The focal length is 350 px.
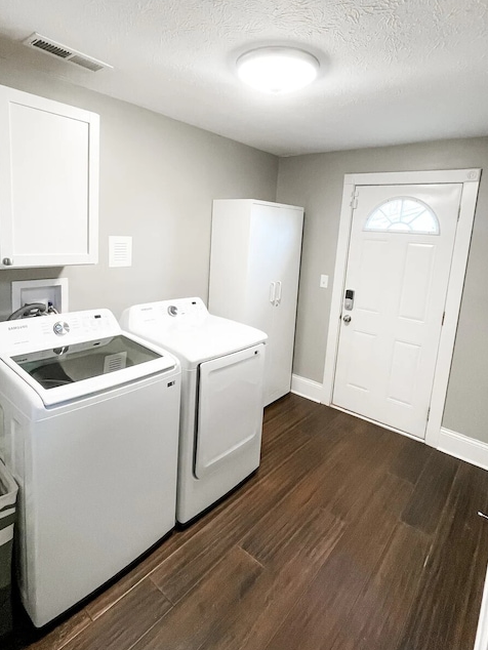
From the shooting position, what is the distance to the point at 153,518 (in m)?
1.86

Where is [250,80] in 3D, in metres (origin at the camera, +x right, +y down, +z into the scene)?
(0.03, -1.17, 1.54)

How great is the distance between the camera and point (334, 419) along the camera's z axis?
130 inches

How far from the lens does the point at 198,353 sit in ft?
6.41

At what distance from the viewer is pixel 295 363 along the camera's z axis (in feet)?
12.1

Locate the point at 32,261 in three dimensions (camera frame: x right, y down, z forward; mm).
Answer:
(-975, -300, 1578)

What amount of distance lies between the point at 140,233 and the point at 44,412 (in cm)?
142

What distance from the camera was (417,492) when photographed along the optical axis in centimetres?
251

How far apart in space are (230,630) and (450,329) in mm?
2320

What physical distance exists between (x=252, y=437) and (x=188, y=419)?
1.94 ft

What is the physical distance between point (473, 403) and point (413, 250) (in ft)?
4.00

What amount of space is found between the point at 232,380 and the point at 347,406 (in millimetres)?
1740

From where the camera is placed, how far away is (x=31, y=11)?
45.7 inches

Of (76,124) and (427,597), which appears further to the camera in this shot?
(427,597)

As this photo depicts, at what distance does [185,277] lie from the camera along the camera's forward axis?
109 inches

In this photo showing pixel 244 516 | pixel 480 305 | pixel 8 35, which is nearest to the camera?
pixel 8 35

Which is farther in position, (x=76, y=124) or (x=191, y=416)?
(x=191, y=416)

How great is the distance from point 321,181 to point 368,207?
0.52 metres

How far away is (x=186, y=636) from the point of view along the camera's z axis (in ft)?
5.21

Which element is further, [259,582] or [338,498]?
[338,498]

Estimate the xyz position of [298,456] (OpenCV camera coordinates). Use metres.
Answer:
(0.40, 0.94, 2.76)

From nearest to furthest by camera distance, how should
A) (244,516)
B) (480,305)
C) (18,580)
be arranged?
(18,580) → (244,516) → (480,305)

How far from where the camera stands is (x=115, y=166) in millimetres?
2103
